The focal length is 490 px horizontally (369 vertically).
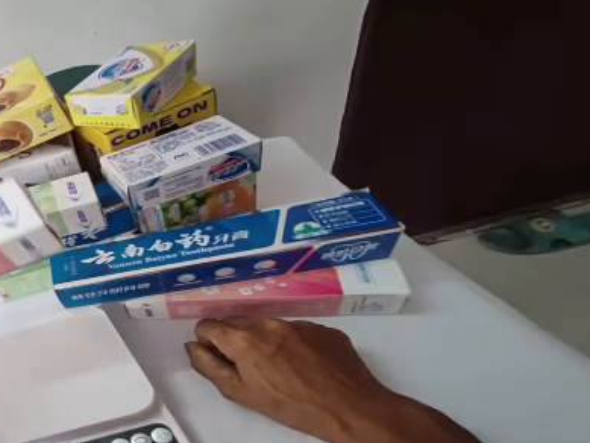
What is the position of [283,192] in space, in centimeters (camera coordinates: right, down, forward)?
(-0.9, -3.9, 60.0)

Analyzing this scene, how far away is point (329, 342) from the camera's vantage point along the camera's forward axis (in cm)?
37.3

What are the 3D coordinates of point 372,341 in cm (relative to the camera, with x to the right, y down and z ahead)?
(5.2, 11.2, 42.6)

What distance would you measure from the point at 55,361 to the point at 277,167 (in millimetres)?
369

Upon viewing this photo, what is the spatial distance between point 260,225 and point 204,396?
0.17m

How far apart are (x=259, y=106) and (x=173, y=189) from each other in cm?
53.6

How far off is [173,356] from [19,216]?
0.705 ft

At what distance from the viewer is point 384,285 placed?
43.6 centimetres

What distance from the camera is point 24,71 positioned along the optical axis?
429 mm

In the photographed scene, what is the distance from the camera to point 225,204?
0.45 meters

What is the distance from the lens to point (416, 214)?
4.577ft

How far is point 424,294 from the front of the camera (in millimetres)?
474

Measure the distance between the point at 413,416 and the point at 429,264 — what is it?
19.3cm

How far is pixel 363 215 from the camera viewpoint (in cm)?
42.6

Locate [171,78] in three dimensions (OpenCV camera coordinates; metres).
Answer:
(-0.085, -0.149, 0.426)

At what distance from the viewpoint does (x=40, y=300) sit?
0.43 m

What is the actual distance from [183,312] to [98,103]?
0.23m

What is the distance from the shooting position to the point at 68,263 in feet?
1.23
